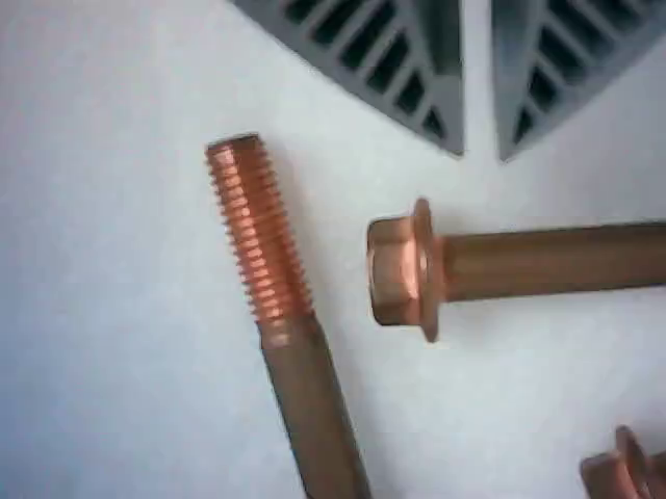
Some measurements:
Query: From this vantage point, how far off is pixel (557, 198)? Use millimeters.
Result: 189 mm.
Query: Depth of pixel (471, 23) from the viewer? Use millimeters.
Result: 208 mm.
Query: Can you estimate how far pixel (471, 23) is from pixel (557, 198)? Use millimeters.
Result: 86 mm.
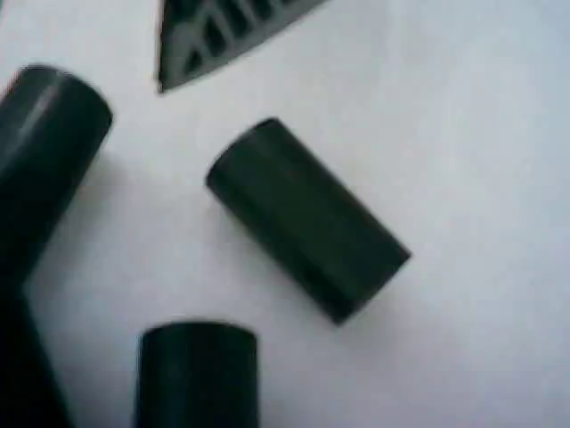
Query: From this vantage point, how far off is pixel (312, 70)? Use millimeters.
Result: 156 mm.
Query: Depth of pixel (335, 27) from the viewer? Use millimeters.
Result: 150 mm.
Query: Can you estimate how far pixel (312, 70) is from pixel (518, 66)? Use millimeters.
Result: 79 mm.
